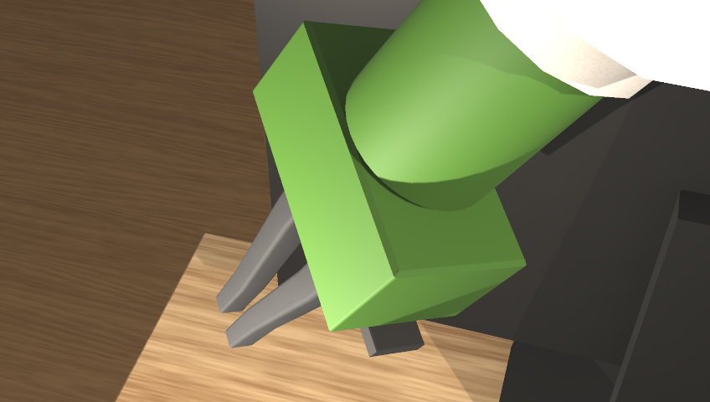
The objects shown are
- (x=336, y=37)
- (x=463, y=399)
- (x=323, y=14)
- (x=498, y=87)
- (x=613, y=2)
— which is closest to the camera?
(x=613, y=2)

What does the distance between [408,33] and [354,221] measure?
0.065 m

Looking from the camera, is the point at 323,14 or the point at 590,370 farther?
the point at 590,370

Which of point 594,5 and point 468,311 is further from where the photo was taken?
point 468,311

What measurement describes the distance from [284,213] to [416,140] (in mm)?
112

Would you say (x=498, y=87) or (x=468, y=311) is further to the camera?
(x=468, y=311)

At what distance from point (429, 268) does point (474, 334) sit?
0.557 meters

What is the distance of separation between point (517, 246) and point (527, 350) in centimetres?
51.3

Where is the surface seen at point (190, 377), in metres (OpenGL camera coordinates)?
(-0.141, -0.151, -0.818)

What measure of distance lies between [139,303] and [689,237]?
4.790ft

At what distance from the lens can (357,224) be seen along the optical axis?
31.6 cm

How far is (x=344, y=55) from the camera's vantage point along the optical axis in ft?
1.113

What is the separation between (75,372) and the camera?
1.762 m

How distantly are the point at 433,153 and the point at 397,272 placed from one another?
39 mm

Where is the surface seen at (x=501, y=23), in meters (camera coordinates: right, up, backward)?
(0.039, 0.047, -0.254)

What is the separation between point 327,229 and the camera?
33.1 centimetres

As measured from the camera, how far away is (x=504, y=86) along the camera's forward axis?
0.271 metres

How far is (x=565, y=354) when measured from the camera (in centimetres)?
82.3

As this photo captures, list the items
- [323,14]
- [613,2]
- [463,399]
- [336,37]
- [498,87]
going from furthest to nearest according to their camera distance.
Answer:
1. [463,399]
2. [323,14]
3. [336,37]
4. [498,87]
5. [613,2]

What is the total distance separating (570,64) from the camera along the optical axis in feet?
0.831

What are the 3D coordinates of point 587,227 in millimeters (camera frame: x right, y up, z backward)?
(151, -17, -624)

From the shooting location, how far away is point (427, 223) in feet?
1.044

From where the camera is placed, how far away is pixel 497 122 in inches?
11.07
